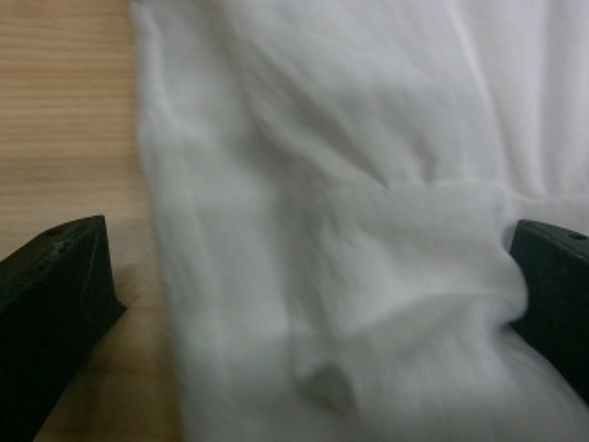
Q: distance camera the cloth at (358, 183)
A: That's 96 millimeters.
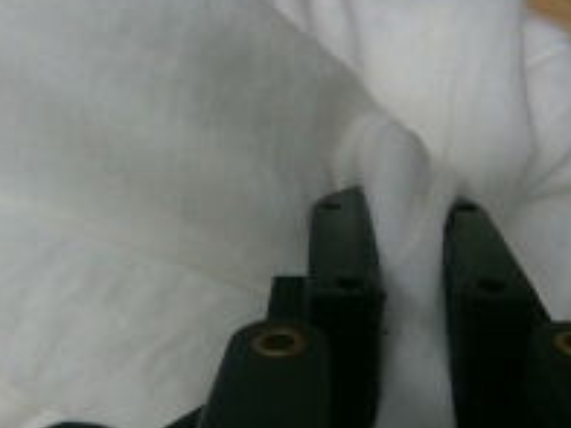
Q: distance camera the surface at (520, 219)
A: That's 100 millimeters.
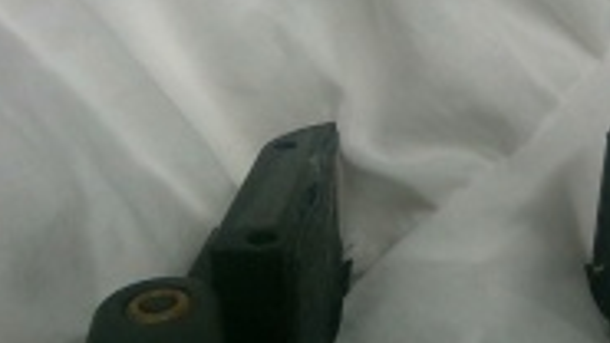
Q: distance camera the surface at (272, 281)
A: That's 77 millimeters.
